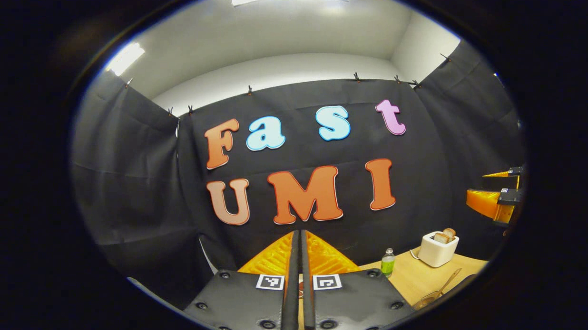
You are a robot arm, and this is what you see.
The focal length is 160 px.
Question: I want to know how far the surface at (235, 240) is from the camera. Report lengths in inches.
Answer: It's 30.6 in away.

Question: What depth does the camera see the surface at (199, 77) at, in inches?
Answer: I'd say 49.4 in.

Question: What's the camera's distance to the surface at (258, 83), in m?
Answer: I'd say 1.233 m.

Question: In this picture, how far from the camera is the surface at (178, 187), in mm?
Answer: Estimated at 856 mm.

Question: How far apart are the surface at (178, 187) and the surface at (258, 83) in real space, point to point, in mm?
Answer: 1230 mm or so.

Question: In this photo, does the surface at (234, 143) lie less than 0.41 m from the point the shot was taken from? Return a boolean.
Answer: false

